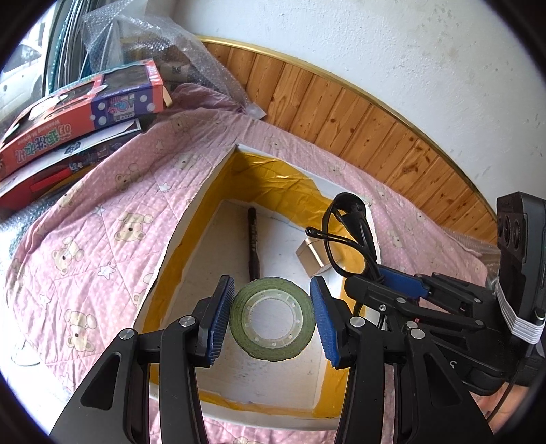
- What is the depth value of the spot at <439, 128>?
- 428mm
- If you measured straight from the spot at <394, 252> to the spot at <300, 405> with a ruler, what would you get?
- 387mm
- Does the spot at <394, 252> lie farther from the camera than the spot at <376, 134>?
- no
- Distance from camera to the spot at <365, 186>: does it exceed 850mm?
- no
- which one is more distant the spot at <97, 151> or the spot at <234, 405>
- the spot at <97, 151>
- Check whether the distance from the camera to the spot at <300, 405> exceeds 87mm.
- yes
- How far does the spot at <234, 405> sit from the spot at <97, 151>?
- 447mm
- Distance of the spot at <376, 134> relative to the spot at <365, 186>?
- 171mm
